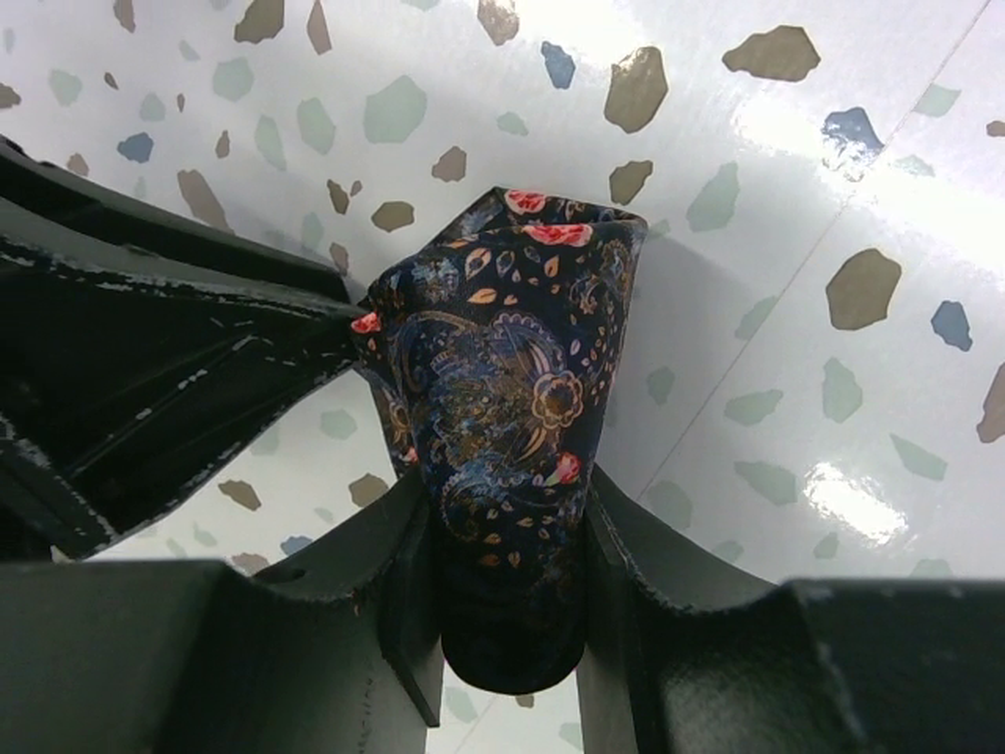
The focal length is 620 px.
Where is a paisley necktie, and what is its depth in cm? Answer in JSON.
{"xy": [490, 336], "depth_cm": 9.1}
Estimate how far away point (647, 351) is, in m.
0.163
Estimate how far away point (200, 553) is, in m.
0.245
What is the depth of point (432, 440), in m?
0.096
